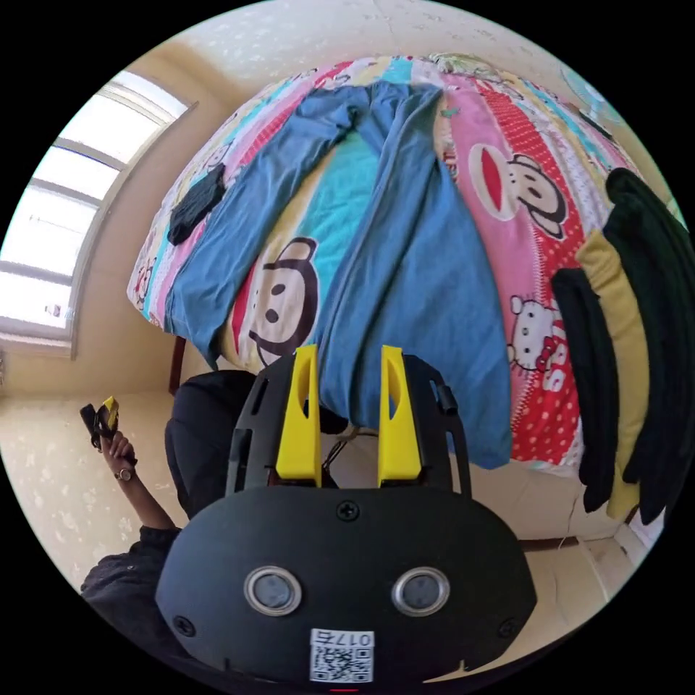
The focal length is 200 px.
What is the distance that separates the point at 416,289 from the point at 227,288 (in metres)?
0.278

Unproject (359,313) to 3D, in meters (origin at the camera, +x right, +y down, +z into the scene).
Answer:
(0.012, -0.046, 0.215)

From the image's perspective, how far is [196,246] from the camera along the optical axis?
34.3 cm

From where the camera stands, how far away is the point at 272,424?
0.239 feet

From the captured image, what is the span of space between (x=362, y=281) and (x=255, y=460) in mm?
205

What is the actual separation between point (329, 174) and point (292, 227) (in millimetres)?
121

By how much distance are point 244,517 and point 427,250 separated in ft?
0.854

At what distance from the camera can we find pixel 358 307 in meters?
0.216

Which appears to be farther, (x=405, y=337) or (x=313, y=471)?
(x=405, y=337)

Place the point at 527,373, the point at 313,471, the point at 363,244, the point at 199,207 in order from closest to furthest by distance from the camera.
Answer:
the point at 313,471 → the point at 527,373 → the point at 363,244 → the point at 199,207

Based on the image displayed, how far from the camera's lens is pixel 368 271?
221mm

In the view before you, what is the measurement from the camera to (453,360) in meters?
0.182

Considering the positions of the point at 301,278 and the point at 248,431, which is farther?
the point at 301,278

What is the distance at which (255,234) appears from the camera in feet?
0.893

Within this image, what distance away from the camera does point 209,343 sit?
27.5 centimetres

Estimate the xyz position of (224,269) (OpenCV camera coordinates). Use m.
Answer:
(-0.209, -0.146, 0.289)

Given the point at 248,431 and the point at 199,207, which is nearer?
the point at 248,431

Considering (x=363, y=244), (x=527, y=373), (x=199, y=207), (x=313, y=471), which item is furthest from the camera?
(x=199, y=207)

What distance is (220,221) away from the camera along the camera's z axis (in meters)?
0.326

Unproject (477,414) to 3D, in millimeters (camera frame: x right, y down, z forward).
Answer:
(131, 59, 175)

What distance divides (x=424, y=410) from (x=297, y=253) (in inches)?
10.22

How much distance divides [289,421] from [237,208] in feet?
1.484

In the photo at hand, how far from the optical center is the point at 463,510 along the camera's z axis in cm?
4.2
